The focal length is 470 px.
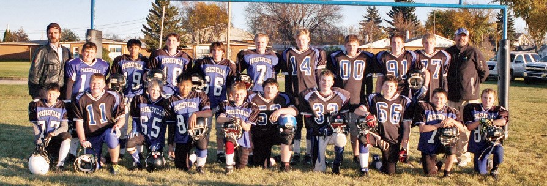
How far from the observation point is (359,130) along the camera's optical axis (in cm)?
540

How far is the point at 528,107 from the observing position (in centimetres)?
1295

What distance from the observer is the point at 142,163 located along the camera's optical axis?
234 inches

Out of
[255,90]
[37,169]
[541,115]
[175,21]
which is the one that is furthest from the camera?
[175,21]

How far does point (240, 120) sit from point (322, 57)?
1.62 meters

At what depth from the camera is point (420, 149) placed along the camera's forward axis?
5633 millimetres

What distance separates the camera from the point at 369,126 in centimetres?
531

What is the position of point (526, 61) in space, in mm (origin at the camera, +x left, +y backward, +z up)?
(-13618, -25516, 1696)

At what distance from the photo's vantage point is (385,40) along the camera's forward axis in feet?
156

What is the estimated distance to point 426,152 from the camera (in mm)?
5578

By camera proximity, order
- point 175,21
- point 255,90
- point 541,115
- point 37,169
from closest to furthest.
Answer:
1. point 37,169
2. point 255,90
3. point 541,115
4. point 175,21

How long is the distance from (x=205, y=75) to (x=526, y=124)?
7.04 m

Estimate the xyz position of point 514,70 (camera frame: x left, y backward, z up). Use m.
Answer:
(-12.72, -24.98, 1.18)

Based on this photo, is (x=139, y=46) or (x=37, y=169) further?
(x=139, y=46)

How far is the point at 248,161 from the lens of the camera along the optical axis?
614cm

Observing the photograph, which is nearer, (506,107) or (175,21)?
(506,107)

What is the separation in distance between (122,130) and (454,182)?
163 inches

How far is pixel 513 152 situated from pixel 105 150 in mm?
5909

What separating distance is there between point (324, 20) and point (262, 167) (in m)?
49.1

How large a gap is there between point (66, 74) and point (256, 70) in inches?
98.2

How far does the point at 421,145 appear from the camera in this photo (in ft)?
18.5

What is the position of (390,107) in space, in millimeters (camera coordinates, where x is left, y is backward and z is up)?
(-1385, -5605, -170)

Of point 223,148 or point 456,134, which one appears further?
point 223,148
